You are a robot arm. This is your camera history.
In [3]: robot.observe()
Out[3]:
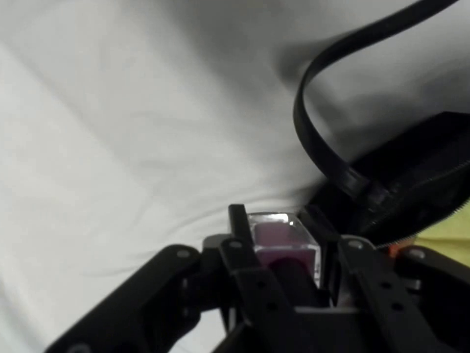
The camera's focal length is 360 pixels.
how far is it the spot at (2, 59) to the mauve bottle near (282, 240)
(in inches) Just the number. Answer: 11.2
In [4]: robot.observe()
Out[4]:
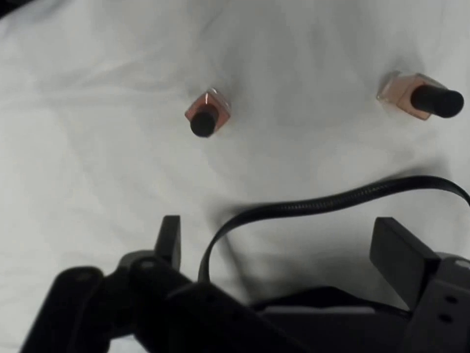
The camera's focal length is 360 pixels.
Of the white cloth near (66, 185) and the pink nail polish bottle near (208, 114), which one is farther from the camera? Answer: white cloth
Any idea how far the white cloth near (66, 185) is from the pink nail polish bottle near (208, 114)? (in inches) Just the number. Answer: 7.1
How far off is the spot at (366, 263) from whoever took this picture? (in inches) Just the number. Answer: 14.3
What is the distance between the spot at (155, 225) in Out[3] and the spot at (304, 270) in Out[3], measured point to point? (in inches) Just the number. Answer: 10.5
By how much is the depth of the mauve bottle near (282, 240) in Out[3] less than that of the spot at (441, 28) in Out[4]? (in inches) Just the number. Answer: 5.7
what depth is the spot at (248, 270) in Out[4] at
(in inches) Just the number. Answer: 14.5
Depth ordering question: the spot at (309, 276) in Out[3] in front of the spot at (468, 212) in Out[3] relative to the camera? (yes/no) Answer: yes
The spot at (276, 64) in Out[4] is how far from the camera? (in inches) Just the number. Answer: 12.0
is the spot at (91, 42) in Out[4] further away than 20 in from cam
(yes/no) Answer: no
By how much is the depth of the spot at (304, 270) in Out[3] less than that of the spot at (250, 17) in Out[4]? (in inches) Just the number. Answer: 6.1
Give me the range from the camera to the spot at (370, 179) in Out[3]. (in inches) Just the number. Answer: 9.0
